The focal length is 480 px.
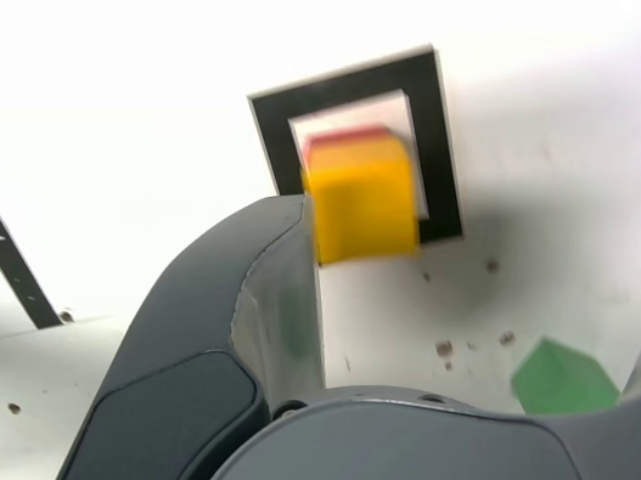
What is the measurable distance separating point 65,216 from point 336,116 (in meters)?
0.172

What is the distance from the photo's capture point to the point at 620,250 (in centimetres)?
27.8

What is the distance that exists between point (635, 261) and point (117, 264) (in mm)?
311

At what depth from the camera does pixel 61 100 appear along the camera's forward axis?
9.89 inches

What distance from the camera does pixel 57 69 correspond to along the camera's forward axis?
9.63 inches

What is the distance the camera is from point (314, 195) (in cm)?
18.4

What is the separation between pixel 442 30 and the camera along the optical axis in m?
0.232

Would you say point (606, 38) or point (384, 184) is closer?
point (384, 184)

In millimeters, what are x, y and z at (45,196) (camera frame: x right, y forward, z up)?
(-163, 275, 26)

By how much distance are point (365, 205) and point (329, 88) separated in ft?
0.291

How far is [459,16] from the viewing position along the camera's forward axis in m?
0.229

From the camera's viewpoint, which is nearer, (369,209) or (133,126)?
(369,209)

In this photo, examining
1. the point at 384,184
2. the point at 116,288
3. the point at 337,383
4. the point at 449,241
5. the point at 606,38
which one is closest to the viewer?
the point at 384,184

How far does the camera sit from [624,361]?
0.310 meters

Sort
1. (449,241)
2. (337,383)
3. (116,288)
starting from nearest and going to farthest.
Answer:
1. (449,241)
2. (116,288)
3. (337,383)

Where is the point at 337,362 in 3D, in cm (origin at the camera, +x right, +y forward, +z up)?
(1.1, 31.8, -8.3)

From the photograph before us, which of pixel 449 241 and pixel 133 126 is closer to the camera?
pixel 133 126

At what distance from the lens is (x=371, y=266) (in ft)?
0.943

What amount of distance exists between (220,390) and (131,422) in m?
0.013

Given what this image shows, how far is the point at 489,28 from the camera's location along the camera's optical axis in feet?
0.757

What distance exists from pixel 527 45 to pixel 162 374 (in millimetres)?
235

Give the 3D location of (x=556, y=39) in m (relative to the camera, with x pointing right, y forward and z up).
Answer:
(0.114, 0.232, 0.097)

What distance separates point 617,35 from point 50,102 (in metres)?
0.290
